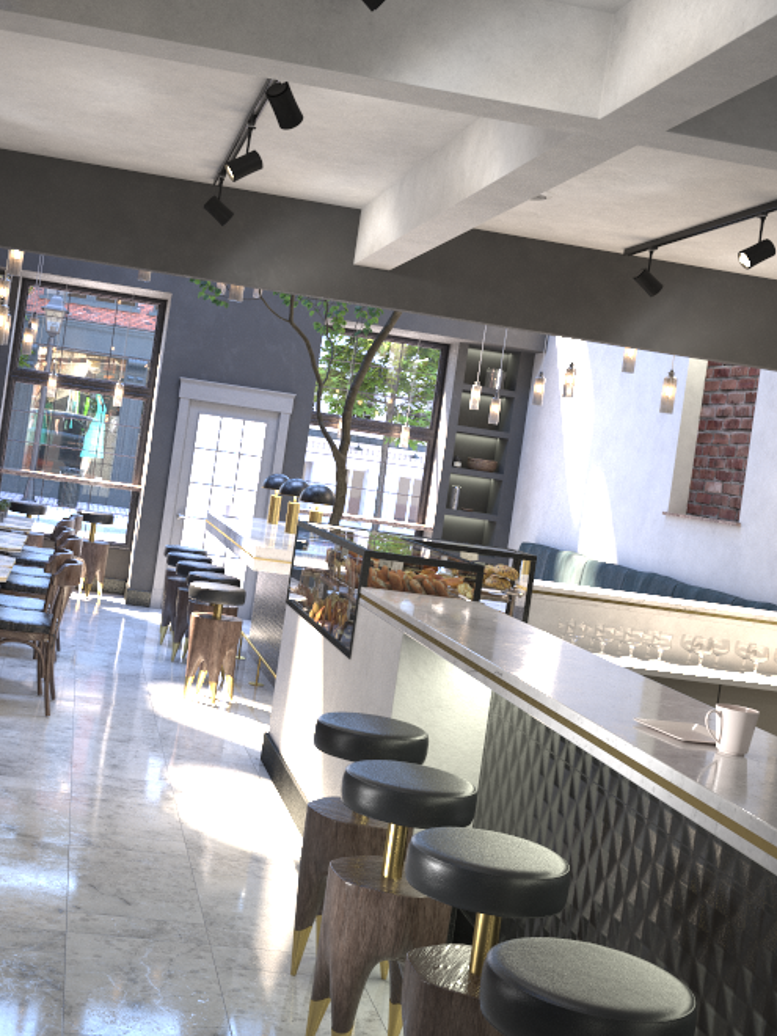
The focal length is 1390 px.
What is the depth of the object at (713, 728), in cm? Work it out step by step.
Opposite edges: (636, 718), (750, 745)
Physical size ≈ 25.6 cm
Size in the image = √((750 − 636)² + (745 − 718)²) = 117 px
Distance from the camera = focal length × physical size ÷ size in the image = 1390 × 25.6 ÷ 117 = 304.1 cm
